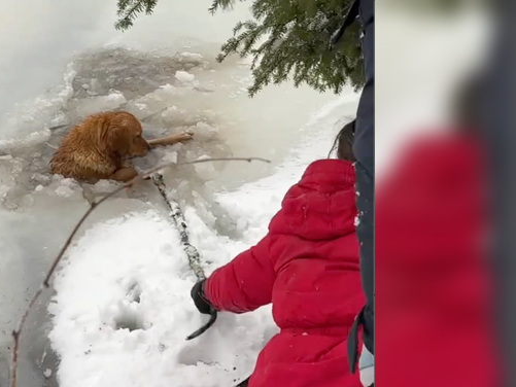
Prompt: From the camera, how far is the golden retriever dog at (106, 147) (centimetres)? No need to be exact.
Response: 349 cm, roughly.

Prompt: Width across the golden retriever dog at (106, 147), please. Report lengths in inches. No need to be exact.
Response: That'd be about 13 in.

